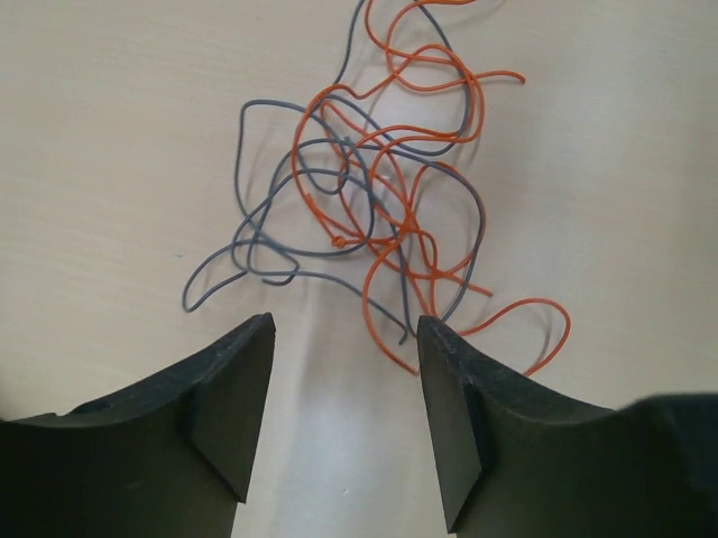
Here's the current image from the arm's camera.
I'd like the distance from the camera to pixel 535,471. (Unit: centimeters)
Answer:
5.4 cm.
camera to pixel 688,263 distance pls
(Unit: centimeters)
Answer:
19.6 cm.
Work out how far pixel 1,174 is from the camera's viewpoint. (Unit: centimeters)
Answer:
22.8 cm.
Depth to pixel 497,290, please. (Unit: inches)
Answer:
8.0 in.
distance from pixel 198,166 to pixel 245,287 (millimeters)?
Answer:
65 mm.
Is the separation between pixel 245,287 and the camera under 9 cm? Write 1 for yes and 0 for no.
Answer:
0
